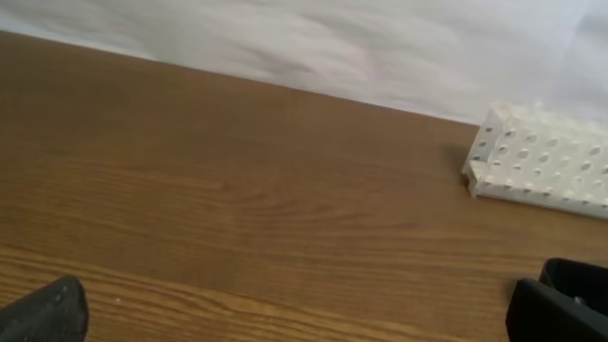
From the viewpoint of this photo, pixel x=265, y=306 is 31.4 cm away.
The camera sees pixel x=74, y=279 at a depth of 9.6 cm.
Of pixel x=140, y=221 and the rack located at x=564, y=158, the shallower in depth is pixel x=140, y=221.
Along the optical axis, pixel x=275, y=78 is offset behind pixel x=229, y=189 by 20.9 cm.
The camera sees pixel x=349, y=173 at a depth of 47.8 cm.
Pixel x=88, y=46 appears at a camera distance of 62.6 cm.
